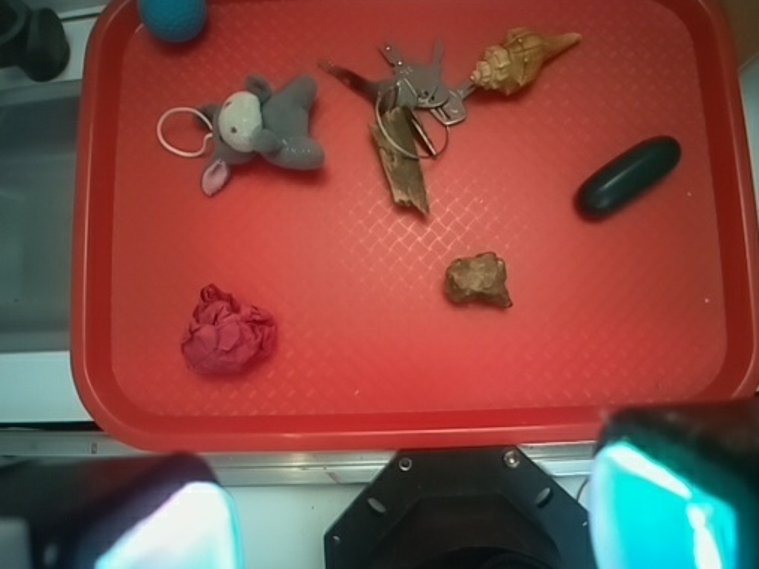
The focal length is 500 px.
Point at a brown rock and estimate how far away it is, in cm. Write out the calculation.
Position in the image: (477, 280)
Endpoints: (444, 280), (505, 280)
Size in pixels = 505 - 444 = 61 px
Real size ~ 3.7 cm
Distance = focal length * real size / size in pixels = 500 * 3.7 / 61 = 30.3 cm
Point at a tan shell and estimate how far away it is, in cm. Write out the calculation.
Position in the image: (523, 54)
Endpoints: (507, 37), (539, 75)
Size in pixels = sqrt((539 - 507)**2 + (75 - 37)**2) = 50 px
Real size ~ 3.3 cm
Distance = focal length * real size / size in pixels = 500 * 3.3 / 50 = 33.0 cm
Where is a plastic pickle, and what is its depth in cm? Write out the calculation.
Position in the image: (628, 176)
Endpoints: (578, 210), (676, 142)
Size in pixels = sqrt((676 - 578)**2 + (210 - 142)**2) = 119 px
Real size ~ 7.8 cm
Distance = focal length * real size / size in pixels = 500 * 7.8 / 119 = 32.8 cm
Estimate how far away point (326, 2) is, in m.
0.329
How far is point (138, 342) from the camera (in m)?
0.307
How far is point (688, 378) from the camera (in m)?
0.310
